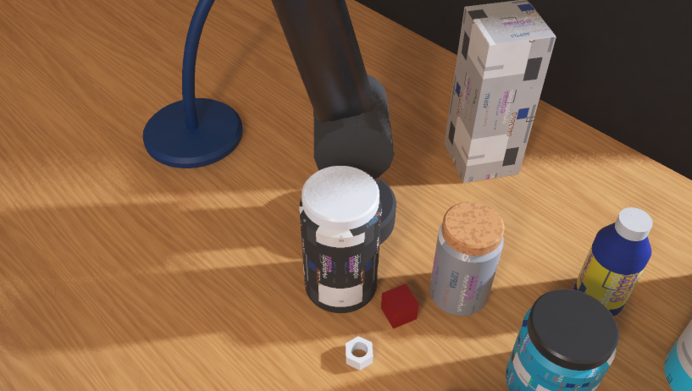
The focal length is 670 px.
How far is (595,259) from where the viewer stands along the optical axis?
64.8cm

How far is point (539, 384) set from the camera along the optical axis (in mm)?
574

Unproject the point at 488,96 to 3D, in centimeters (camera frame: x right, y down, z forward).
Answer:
(15.4, -10.8, 72.2)

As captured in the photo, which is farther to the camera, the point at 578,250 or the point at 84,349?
the point at 578,250

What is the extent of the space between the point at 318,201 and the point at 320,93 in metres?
0.098

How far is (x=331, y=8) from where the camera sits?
0.548m

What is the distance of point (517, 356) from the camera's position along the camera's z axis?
591mm

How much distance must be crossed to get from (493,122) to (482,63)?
82mm

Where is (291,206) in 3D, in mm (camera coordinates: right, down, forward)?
(-64, 13, 791)

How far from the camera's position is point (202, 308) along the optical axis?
69.4cm

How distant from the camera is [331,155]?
642mm

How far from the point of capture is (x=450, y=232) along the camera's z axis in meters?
0.615

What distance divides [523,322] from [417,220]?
0.223 m

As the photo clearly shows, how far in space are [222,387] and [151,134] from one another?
1.185ft

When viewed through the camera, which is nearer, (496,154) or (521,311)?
(521,311)

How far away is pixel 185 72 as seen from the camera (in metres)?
0.797

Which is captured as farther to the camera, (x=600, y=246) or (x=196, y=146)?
(x=196, y=146)
